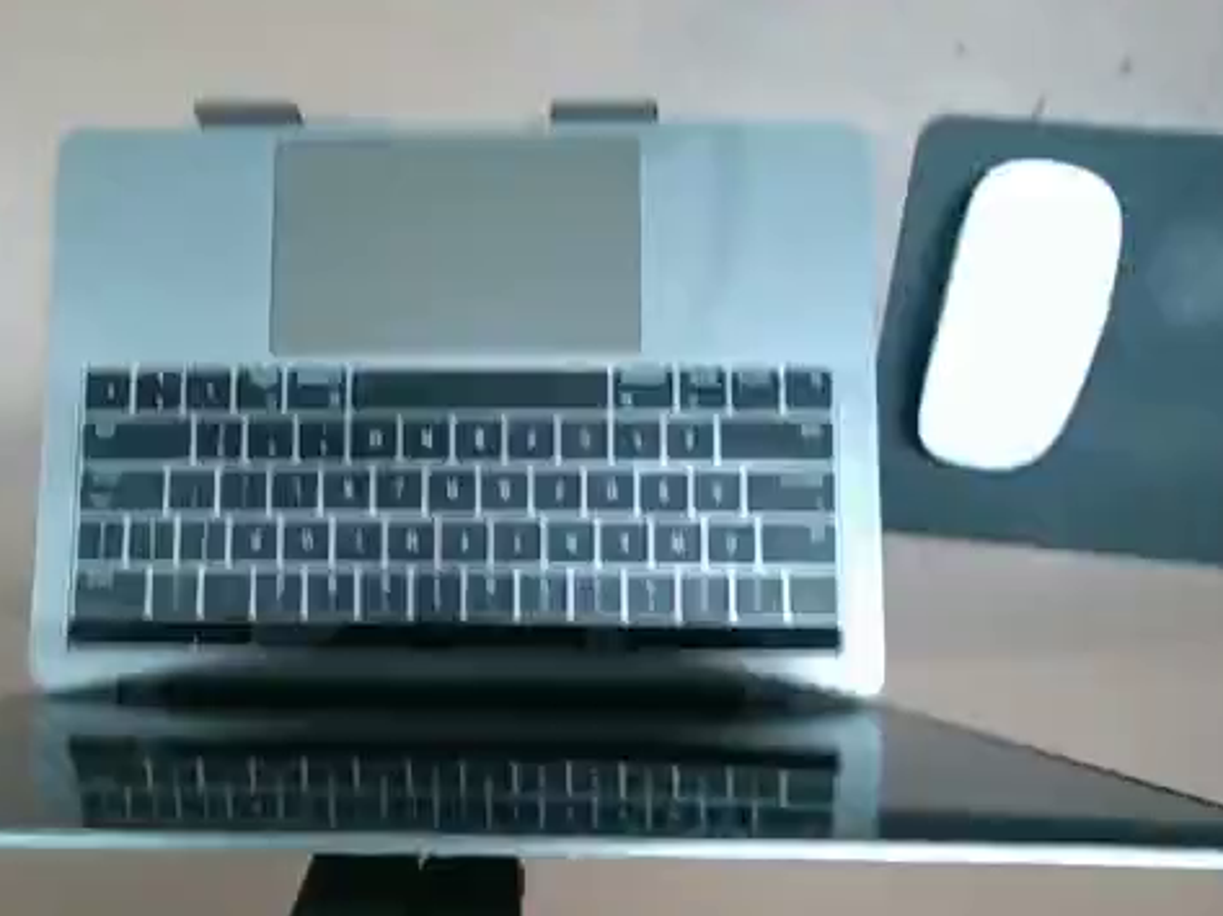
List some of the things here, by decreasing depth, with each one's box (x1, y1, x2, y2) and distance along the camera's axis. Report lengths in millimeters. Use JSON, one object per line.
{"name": "white computer mouse", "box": [918, 160, 1122, 471], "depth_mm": 370}
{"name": "silver laptop", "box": [31, 122, 882, 696], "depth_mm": 358}

